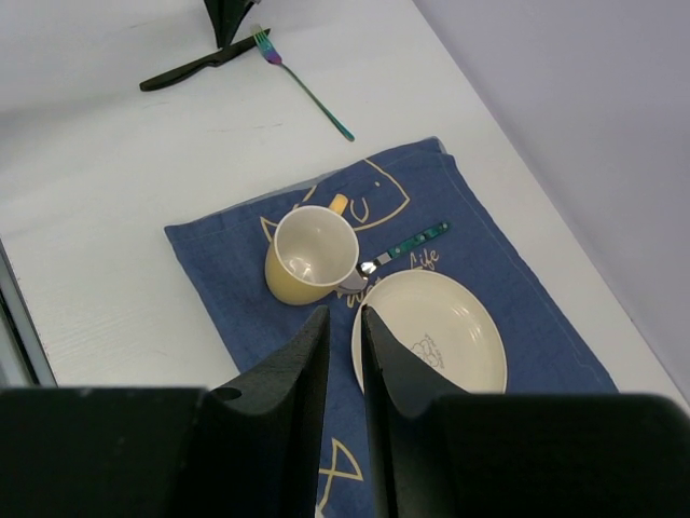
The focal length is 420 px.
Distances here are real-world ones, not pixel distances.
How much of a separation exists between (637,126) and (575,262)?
20.8 centimetres

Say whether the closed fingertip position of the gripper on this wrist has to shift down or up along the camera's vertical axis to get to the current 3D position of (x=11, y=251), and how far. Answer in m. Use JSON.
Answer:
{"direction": "up", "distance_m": 0.026}

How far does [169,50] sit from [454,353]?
0.525m

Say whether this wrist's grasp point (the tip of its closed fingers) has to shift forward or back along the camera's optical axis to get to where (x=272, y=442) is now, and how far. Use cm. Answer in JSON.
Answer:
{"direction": "back", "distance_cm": 10.0}

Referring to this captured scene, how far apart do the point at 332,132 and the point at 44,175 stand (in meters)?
0.340

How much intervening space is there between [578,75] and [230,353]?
1.981ft

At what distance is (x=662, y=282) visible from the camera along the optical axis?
61.4cm

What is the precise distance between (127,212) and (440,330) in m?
0.376

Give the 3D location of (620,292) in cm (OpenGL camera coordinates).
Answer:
(42.8, -5.0, -66.0)

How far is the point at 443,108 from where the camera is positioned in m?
0.682

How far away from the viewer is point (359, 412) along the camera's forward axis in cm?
43.7

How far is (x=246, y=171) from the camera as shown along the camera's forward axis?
511 millimetres

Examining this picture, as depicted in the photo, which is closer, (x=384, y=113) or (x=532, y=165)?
(x=384, y=113)

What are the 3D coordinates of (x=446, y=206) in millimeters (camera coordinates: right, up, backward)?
(137, 77, -596)

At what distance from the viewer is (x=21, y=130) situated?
1.430 ft

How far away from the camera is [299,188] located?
1.724 ft

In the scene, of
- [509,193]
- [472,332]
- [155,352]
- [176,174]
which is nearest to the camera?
[155,352]

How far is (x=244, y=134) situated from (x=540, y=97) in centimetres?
46.4

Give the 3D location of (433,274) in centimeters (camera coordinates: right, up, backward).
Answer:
(10.3, -1.6, -51.8)

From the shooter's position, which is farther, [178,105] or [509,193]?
[509,193]

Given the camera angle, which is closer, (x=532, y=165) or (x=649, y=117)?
(x=649, y=117)

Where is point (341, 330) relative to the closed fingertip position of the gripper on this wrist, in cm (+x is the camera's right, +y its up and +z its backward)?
(-0.8, -5.9, -31.6)

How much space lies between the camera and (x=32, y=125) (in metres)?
0.442

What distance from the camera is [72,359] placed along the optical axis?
0.375 meters

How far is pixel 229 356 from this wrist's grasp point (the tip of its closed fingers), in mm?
307

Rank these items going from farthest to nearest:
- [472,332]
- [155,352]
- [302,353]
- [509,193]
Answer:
[509,193] > [472,332] > [155,352] > [302,353]

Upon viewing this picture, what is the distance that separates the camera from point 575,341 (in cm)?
57.7
